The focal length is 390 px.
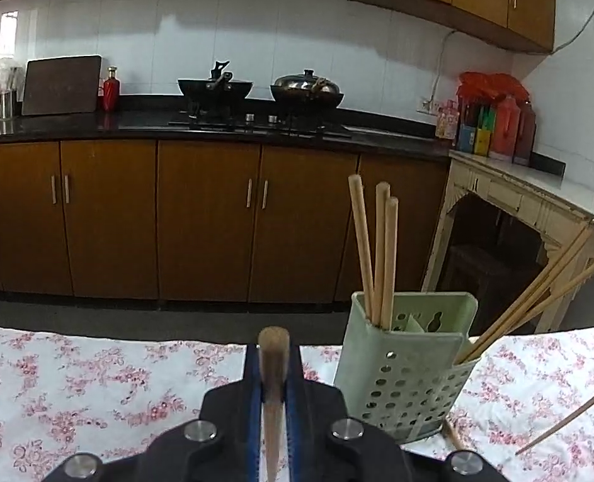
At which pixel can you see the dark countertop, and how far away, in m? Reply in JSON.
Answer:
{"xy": [148, 124], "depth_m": 1.353}

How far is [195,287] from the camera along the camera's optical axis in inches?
61.49

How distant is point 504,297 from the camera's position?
4.259 ft

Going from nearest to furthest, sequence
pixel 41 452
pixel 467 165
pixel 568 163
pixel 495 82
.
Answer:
pixel 41 452 < pixel 467 165 < pixel 568 163 < pixel 495 82

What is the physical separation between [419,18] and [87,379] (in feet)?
7.282

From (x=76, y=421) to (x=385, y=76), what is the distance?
2061mm

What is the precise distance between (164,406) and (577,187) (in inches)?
66.71

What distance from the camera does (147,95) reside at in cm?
172.1

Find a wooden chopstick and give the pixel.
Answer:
[273,404]

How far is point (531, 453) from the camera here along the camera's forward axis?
1.090 feet

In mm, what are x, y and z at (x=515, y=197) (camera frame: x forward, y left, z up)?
(1103, -706, 148)

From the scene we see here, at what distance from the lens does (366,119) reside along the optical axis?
1.983 metres

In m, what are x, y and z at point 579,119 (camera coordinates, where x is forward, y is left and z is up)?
(1.544, -1.472, 0.645)

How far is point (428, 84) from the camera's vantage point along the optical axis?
197.6cm

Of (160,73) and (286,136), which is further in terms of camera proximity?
(160,73)

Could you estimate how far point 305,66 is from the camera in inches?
71.88

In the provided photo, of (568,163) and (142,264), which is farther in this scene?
(568,163)

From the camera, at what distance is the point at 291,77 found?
1.556 meters

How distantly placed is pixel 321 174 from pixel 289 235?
10.84 inches

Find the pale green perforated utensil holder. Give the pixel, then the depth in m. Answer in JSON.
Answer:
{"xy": [400, 386], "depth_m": 0.311}
